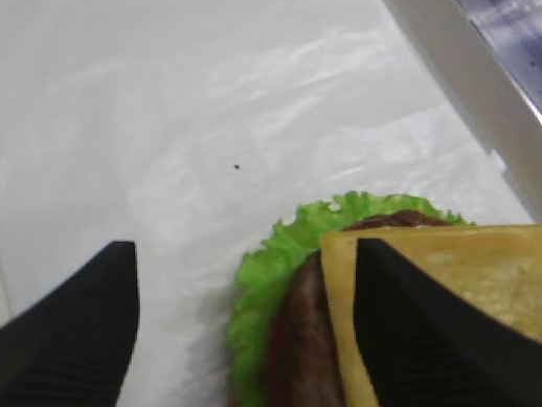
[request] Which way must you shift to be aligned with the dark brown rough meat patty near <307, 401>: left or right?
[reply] Pretty sure it's right.
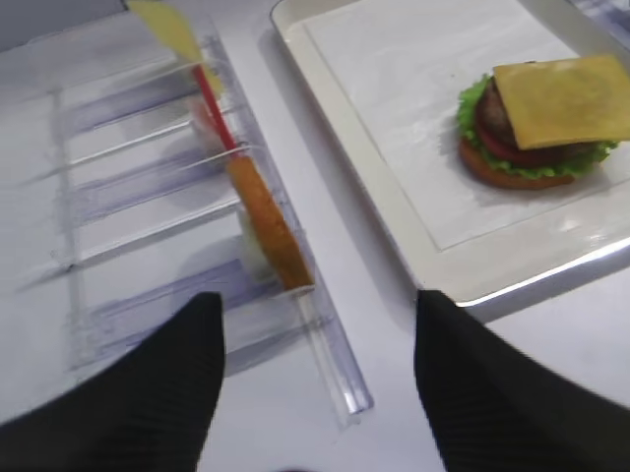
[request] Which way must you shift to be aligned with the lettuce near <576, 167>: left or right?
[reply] Pretty sure it's right.
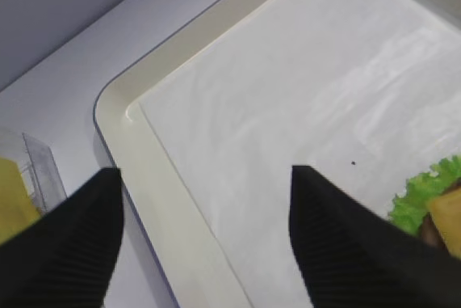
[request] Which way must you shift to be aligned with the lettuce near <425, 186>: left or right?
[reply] Pretty sure it's right.
